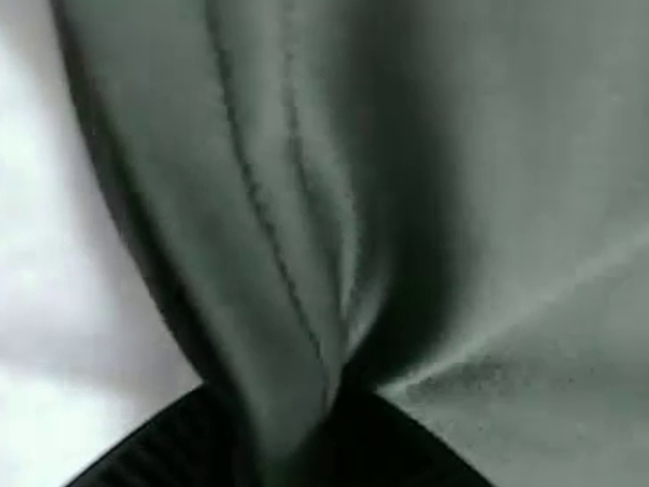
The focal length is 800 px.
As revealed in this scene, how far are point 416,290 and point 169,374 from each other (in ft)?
0.126

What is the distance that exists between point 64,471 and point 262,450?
0.098 feet

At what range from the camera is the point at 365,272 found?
0.121 metres

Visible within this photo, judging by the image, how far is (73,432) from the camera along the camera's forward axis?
4.47 inches

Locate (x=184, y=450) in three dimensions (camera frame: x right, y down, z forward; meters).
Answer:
(-0.019, 0.028, 0.106)

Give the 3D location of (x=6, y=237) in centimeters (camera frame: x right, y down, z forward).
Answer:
(-3.5, -0.1, 9.0)

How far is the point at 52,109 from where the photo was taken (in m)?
0.082

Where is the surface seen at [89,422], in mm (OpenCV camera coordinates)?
(-33, 25, 112)

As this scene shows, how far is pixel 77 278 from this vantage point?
9.5cm

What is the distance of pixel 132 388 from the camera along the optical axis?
10.8cm

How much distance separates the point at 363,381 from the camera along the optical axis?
4.97 inches

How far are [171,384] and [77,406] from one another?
14 millimetres

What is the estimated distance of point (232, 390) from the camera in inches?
4.54

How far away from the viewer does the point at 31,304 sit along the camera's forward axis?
9.7 cm

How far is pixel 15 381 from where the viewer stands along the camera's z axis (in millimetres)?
105
